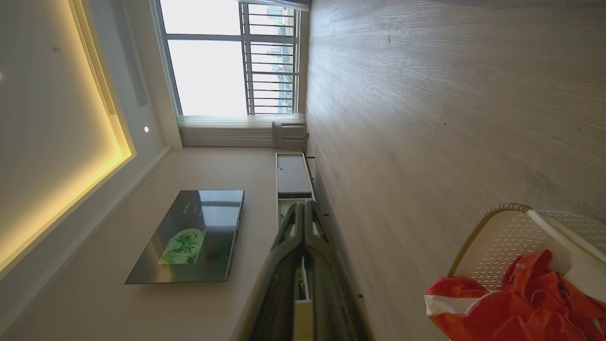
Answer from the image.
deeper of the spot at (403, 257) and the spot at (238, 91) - The spot at (238, 91)
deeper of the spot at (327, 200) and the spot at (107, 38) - The spot at (107, 38)
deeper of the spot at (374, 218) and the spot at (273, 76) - The spot at (273, 76)
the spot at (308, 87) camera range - 340 cm
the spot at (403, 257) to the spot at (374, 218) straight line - 30 cm
